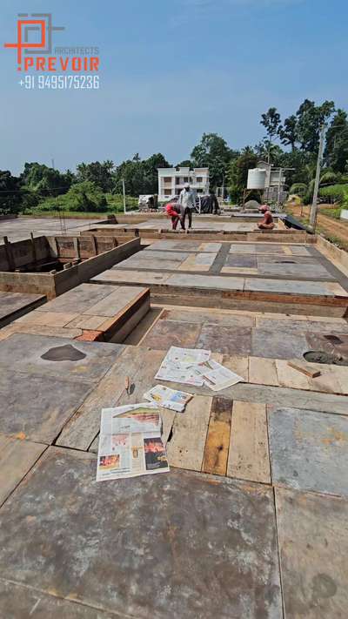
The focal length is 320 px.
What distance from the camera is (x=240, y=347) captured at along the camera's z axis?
6195 mm

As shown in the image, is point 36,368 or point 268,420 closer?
point 268,420

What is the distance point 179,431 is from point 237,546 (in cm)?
121

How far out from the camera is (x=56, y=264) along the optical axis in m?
18.1

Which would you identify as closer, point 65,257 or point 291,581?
point 291,581

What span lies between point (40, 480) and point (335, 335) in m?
5.93

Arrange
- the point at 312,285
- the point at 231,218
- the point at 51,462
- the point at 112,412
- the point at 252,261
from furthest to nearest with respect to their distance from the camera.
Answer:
the point at 231,218 → the point at 252,261 → the point at 312,285 → the point at 112,412 → the point at 51,462

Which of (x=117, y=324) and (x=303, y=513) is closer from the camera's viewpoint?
(x=303, y=513)

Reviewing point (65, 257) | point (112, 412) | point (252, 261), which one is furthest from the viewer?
point (65, 257)

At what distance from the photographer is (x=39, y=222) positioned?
30375 millimetres

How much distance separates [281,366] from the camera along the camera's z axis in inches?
188

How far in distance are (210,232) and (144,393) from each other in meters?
14.7

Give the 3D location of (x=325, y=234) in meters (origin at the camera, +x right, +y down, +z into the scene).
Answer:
(10.39, -5.12, 21.84)

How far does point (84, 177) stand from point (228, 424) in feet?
247

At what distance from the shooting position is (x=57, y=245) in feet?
59.7

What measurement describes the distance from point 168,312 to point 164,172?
5723 centimetres

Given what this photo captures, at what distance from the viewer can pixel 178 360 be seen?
15.6ft

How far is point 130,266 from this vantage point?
38.0 ft

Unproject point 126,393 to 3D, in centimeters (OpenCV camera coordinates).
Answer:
(-60, 105, 401)

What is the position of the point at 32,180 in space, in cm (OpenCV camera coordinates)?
(-2973, -2708, 6712)

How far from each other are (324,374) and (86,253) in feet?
50.3

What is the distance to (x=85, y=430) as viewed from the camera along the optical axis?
134 inches

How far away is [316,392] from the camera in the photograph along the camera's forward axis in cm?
413
